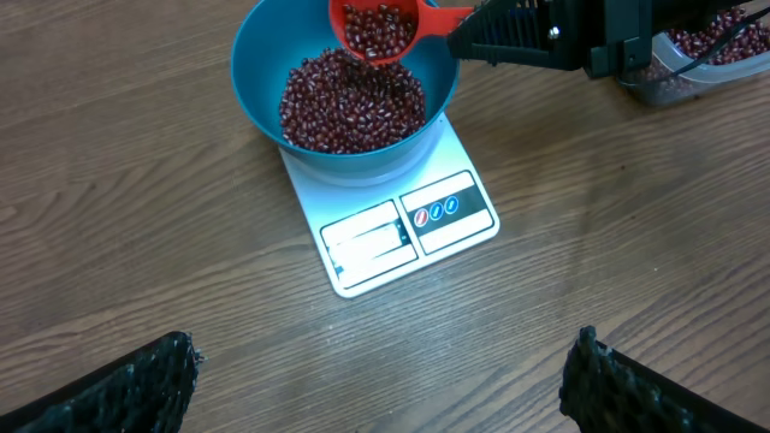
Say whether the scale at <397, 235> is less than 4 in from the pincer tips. nope
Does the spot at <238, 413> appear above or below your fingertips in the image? below
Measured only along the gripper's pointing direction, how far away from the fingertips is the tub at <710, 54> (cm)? 31.0 cm
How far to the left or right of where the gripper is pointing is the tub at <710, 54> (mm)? 294 mm right
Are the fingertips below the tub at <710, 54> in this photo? yep
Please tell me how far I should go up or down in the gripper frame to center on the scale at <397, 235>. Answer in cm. 8.5 cm down
